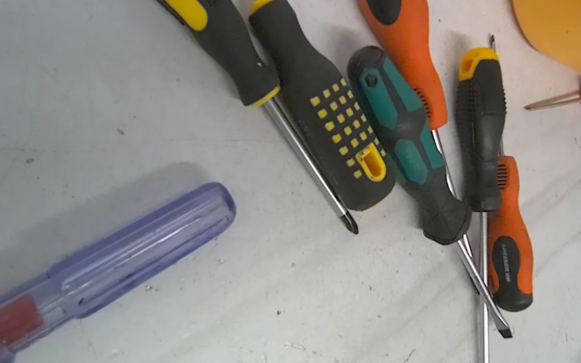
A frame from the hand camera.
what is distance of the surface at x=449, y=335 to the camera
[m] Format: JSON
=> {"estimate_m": 0.243}
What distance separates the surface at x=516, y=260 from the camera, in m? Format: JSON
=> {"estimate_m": 0.237}
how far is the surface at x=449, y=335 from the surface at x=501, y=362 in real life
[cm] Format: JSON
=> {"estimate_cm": 5.2}
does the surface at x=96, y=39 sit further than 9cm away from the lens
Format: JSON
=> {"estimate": true}
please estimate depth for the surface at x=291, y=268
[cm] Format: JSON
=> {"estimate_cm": 19.8}
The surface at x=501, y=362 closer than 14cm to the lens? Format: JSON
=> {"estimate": false}
